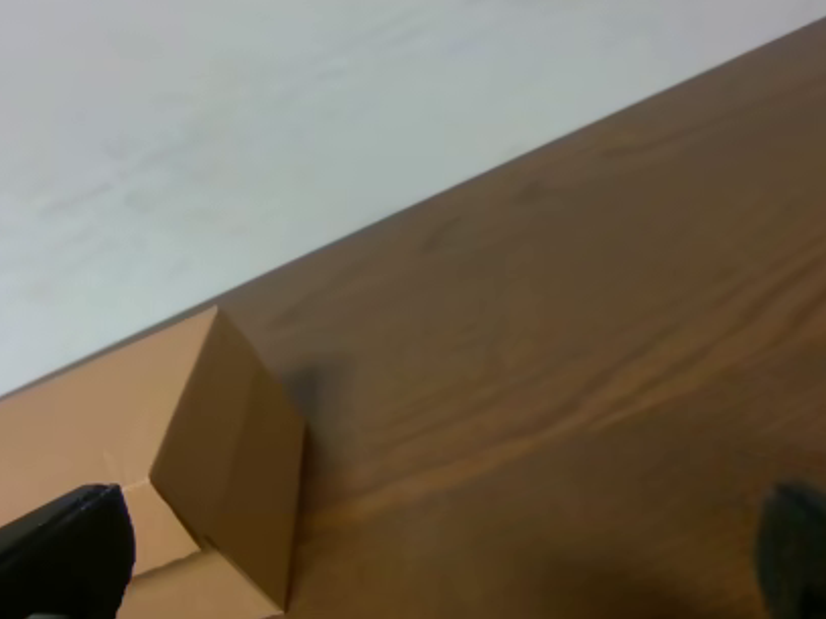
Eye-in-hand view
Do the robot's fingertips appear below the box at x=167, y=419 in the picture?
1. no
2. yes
2.
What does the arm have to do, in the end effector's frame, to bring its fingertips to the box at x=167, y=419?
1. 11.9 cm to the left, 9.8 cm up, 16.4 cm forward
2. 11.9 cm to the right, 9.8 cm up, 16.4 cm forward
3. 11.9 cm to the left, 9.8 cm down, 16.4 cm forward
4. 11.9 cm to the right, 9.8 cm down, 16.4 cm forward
3.
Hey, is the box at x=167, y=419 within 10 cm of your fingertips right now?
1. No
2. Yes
1.
